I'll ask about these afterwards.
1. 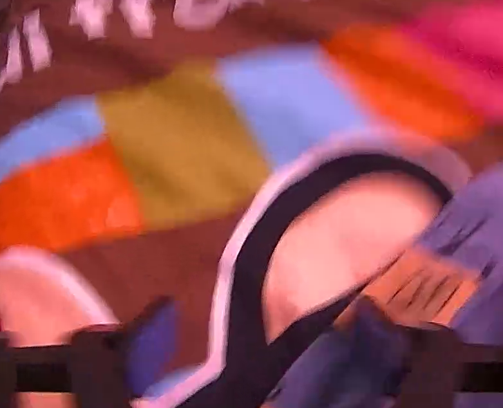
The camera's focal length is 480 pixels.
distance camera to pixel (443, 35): 26.2 cm.
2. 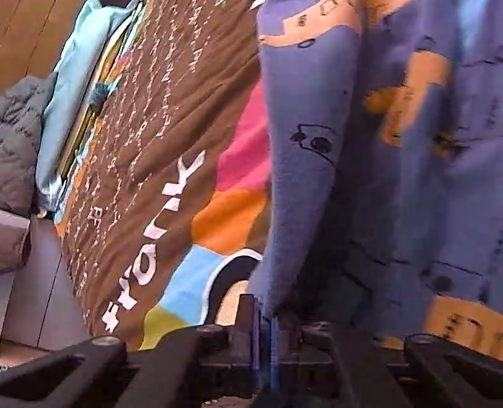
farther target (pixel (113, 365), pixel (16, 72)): Pixel (16, 72).
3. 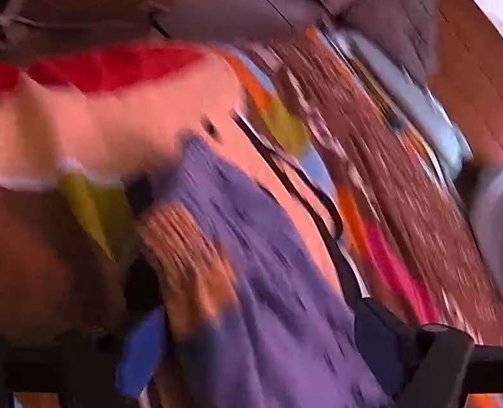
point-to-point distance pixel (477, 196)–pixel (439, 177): 16.2 cm.
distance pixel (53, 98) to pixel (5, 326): 10.2 cm.
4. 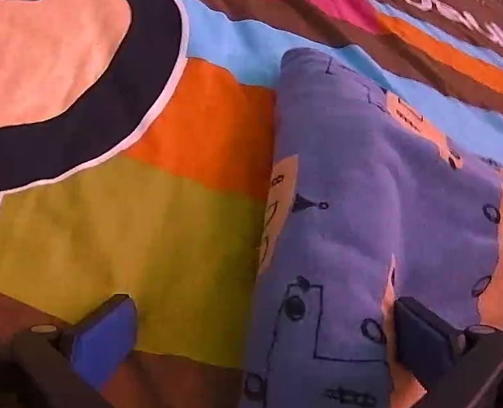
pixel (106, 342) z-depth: 11.6 cm.
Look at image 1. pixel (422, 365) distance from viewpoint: 8.2 cm.
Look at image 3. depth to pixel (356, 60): 147.1 cm.
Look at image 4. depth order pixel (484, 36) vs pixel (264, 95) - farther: Pixel (484, 36).
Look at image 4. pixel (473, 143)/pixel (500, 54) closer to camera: Pixel (473, 143).
